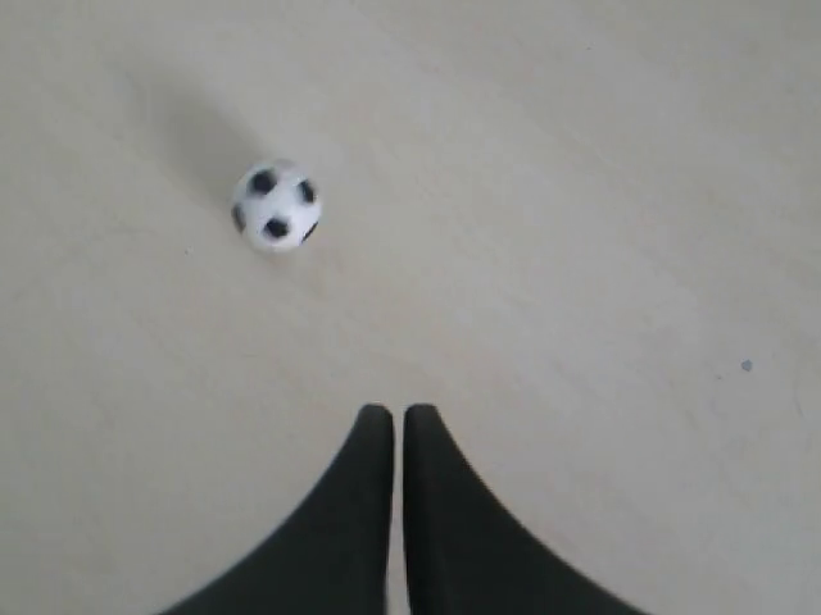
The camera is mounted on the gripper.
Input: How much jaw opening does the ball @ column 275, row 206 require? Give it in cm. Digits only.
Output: 3.8
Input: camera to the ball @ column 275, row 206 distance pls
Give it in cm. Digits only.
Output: 26.1
